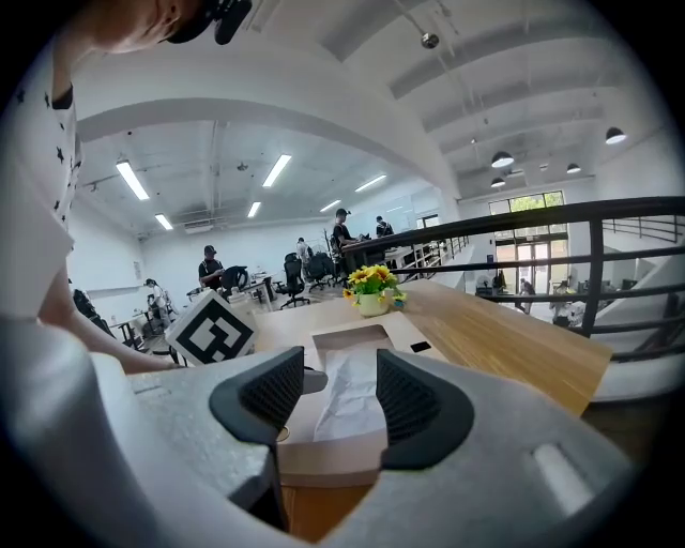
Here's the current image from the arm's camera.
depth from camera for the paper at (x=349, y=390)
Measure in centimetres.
approximately 24.1 cm

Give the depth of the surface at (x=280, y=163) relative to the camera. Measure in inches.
approximately 100.0 in

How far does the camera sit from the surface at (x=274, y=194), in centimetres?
approximately 507.4 cm

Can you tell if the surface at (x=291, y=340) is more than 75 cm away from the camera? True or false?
false

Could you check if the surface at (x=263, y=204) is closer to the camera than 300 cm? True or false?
false

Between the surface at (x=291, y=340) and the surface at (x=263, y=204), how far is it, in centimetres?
approximately 622.7 cm

